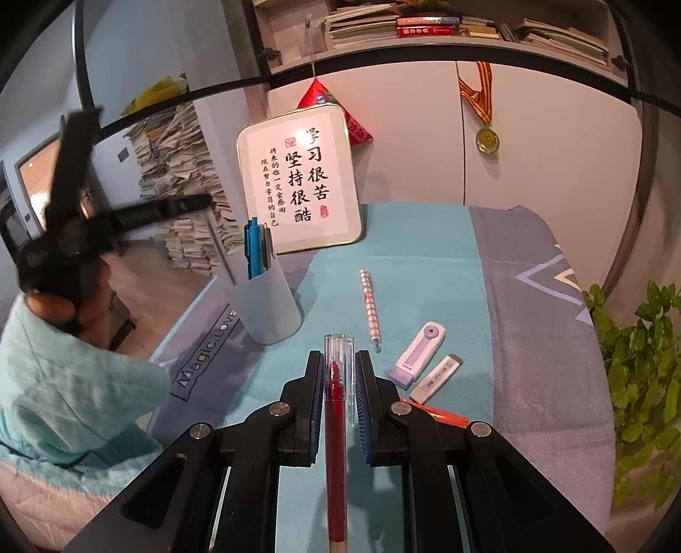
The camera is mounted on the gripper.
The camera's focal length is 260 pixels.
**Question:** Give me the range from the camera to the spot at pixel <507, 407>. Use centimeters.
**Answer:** 18.2 centimeters

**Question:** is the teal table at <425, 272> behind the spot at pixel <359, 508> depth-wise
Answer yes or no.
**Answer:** yes

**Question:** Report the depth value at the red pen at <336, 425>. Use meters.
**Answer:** 0.102 meters

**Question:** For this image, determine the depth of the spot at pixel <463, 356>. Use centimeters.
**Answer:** 23.6 centimeters

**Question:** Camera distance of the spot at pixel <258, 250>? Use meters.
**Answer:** 0.271 meters

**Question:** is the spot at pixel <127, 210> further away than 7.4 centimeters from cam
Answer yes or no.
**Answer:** yes

